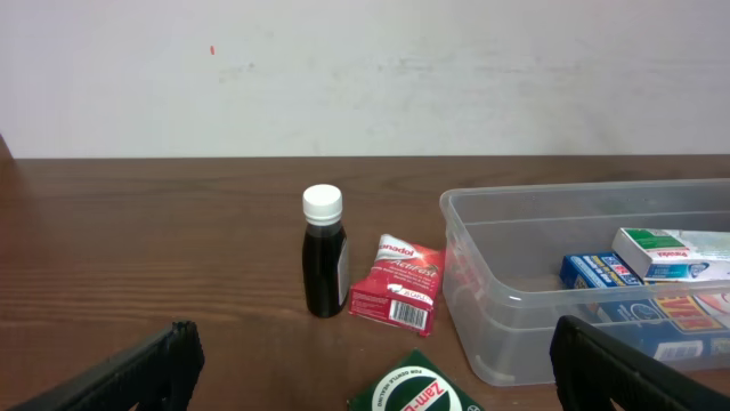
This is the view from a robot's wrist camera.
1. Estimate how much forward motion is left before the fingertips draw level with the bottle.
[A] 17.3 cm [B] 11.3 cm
[A]
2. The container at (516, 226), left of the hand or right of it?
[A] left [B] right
[B]
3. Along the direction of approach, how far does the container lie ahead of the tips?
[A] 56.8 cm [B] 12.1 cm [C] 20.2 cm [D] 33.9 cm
[C]
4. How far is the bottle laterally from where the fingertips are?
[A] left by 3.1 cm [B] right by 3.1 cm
[A]
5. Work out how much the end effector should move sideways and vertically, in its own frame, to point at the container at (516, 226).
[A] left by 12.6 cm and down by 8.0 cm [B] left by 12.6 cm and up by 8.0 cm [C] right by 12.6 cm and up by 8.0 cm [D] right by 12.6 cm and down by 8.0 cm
[D]
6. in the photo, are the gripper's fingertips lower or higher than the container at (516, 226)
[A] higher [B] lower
[B]
